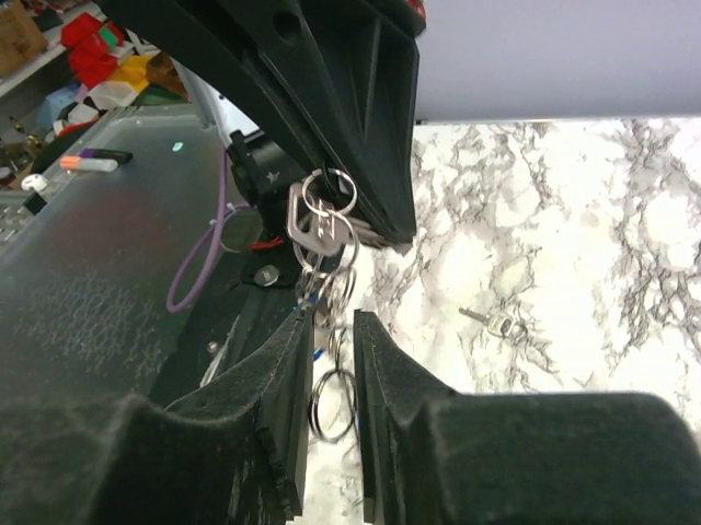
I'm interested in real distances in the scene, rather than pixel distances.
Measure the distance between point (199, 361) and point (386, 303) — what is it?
204 mm

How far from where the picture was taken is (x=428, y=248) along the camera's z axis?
0.493 m

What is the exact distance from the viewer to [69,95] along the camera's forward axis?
2.131 metres

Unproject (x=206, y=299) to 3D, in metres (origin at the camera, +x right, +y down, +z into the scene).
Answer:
(-0.173, 0.039, 0.502)

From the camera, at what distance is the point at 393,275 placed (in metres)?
0.477

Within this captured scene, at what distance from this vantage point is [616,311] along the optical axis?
39.9 cm

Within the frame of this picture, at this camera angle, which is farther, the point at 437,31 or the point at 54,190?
the point at 54,190

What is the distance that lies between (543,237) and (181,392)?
1.362ft

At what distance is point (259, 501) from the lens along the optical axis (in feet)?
0.268

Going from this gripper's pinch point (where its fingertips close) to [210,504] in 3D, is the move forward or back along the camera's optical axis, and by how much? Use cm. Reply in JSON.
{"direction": "back", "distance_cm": 9.1}

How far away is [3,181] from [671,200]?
2.342m

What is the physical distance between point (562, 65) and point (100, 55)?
7.477ft

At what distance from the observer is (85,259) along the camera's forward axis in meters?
0.595

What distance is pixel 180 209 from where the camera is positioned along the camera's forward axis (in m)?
0.628

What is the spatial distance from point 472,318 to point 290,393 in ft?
1.113

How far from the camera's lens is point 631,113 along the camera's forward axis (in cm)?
62.3

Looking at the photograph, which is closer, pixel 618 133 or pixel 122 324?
pixel 122 324

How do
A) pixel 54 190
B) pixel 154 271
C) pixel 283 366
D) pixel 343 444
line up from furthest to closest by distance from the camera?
pixel 54 190 > pixel 154 271 > pixel 343 444 > pixel 283 366

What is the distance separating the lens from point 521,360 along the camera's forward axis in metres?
0.385

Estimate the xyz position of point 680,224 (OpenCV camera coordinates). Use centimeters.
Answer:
(34.5, -4.3, 44.8)

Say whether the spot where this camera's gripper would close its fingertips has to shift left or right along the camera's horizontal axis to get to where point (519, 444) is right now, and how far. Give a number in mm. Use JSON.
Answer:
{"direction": "right", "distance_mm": 18}

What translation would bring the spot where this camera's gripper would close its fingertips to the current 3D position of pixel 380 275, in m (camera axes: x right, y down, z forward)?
(0.036, -0.009, 0.332)

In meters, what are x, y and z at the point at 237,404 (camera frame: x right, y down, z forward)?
(-0.020, 0.024, 0.074)

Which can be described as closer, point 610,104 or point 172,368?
point 172,368

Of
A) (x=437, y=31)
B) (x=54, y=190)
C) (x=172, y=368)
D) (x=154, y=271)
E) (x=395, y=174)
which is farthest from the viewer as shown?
(x=54, y=190)

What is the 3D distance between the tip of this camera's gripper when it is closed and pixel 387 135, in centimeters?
7.3

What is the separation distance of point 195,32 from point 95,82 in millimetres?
2544
